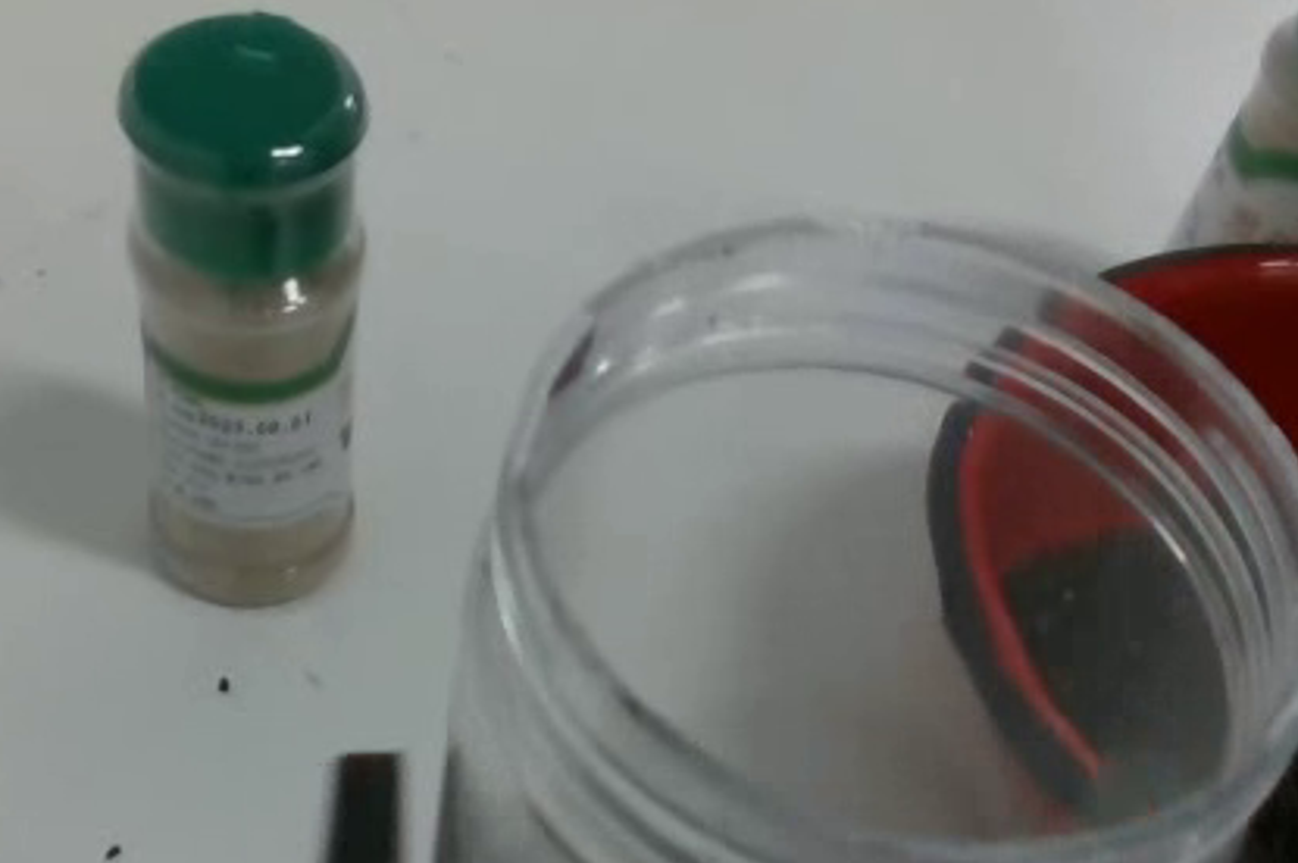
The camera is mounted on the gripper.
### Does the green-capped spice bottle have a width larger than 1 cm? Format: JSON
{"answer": true}

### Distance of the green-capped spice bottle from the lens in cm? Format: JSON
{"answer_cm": 29.1}

